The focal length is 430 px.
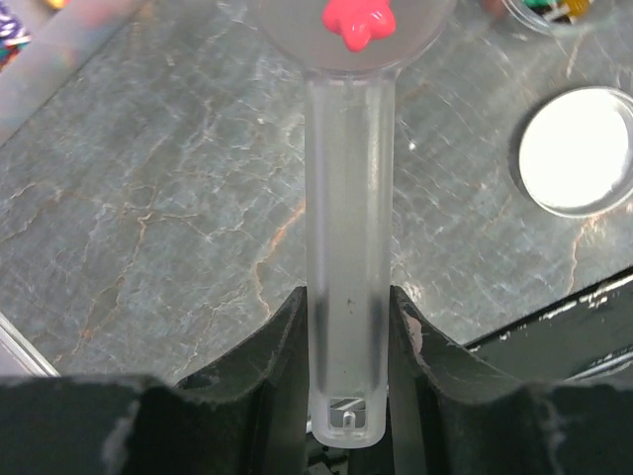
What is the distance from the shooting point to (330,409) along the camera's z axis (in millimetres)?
129

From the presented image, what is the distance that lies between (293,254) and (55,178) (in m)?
0.189

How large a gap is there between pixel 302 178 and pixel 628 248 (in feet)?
0.802

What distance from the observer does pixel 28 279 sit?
1.235 feet

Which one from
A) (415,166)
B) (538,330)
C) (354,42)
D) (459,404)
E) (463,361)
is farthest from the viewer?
(538,330)

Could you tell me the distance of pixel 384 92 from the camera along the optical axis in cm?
10.8

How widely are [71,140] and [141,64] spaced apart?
8.0 cm

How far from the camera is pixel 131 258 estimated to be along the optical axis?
0.355 meters

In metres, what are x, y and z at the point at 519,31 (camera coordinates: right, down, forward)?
(0.129, -0.131, 0.259)

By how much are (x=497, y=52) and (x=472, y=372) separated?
0.840 feet

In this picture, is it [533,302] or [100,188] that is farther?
[100,188]

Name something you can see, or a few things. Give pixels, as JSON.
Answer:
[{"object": "clear scoop", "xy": [349, 197]}]

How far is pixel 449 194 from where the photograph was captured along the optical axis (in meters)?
0.300

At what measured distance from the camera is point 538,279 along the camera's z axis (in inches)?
12.20

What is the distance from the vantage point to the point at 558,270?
12.02 inches

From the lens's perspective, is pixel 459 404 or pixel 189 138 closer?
pixel 459 404

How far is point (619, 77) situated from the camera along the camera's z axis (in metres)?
0.258

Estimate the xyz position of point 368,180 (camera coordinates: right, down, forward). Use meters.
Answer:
(0.014, -0.015, 0.113)
